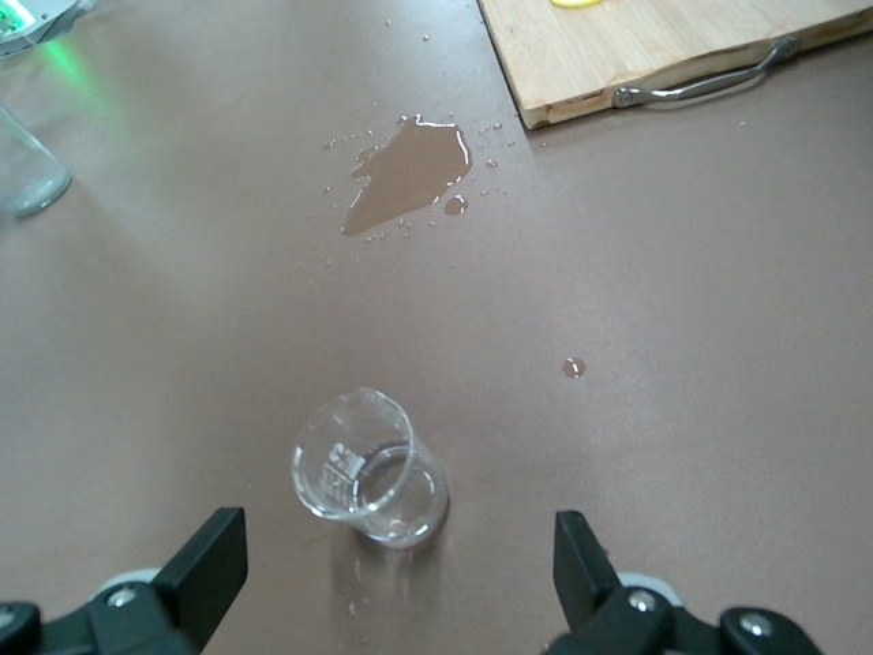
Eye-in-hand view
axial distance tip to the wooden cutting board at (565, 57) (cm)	25
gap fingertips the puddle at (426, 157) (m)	0.29
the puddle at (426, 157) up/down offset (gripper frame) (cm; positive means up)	16
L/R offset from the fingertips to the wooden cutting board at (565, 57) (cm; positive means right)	10
